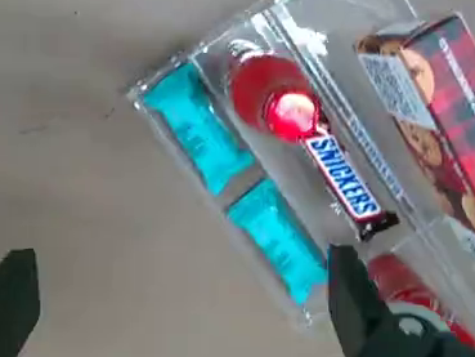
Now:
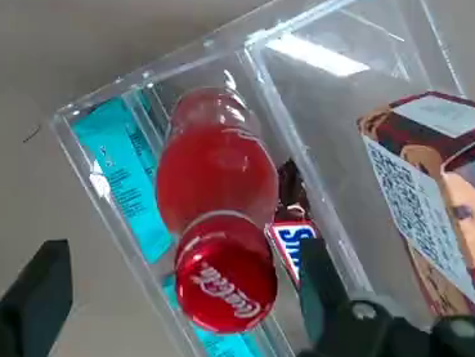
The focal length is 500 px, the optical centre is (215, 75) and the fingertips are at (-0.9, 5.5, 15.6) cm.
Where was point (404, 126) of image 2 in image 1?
[380, 38]
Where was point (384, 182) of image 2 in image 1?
[375, 80]
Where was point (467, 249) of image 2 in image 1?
[423, 93]
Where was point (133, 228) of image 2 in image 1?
[200, 166]
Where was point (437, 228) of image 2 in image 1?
[407, 92]
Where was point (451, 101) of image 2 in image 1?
[406, 18]
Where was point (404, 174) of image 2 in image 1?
[384, 65]
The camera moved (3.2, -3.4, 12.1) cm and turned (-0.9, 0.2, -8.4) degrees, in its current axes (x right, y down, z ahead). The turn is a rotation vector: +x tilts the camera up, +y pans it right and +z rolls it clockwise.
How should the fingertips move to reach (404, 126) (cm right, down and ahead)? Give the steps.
Same point in image 1: (380, 38)
Lens distortion: small
Corrected for the turn = (380, 38) rotated by (0.9, -0.2, 8.4) degrees = (382, 55)
Parallax in y = 55 - 126 = -71 px
Pixels from centre = 55 - 75 = -20 px
Depth = (focal length × move down - pixels from centre × move ahead) / parallax = (500 × (-3.4) - (-20) × 12.1) / (-71) = (-1700 - (-242)) / (-71) = -1458 / (-71) = 20.5 cm
Right of the camera = (x - centre x) × depth / focal length = (404 - 215) × 20.5 / 500 = 7.7 cm
Down from the camera = (y - centre y) × depth / focal length = (126 - 75) × 20.5 / 500 = 2.1 cm
Offset = (right, down, depth) - fingertips = (7.7, 2.1, 20.5) - (-0.9, 5.5, 15.6) = (8.6, -3.4, 4.9) cm
Between the fingers? no
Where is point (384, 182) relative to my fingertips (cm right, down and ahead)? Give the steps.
Same point in image 1: (375, 80)
Lens distortion: small
Corrected for the turn = (375, 80) rotated by (0.9, -0.2, 8.4) degrees = (371, 95)
Parallax in y = 95 - 182 = -87 px
Pixels from centre = 95 - 75 = 20 px
Depth = (focal length × move down - pixels from centre × move ahead) / parallax = (500 × (-3.4) - 20 × 12.1) / (-87) = (-1700 - 242) / (-87) = -1942 / (-87) = 22.3 cm
Right of the camera = (x - centre x) × depth / focal length = (384 - 215) × 22.3 / 500 = 7.5 cm
Down from the camera = (y - centre y) × depth / focal length = (182 - 75) × 22.3 / 500 = 4.8 cm
Offset = (right, down, depth) - fingertips = (7.5, 4.8, 22.3) - (-0.9, 5.5, 15.6) = (8.4, -0.7, 6.7) cm
Between the fingers? no
